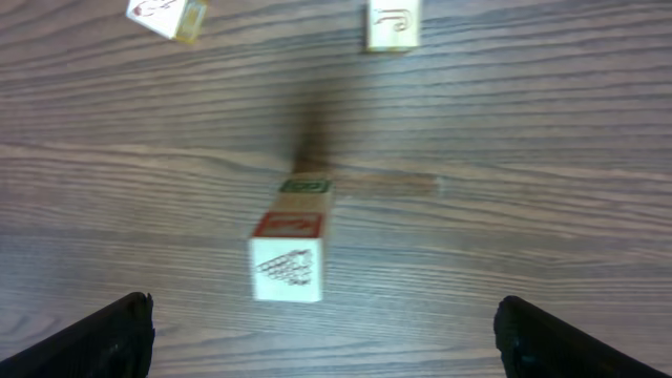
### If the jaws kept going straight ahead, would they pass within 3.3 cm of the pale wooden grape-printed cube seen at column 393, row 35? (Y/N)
N

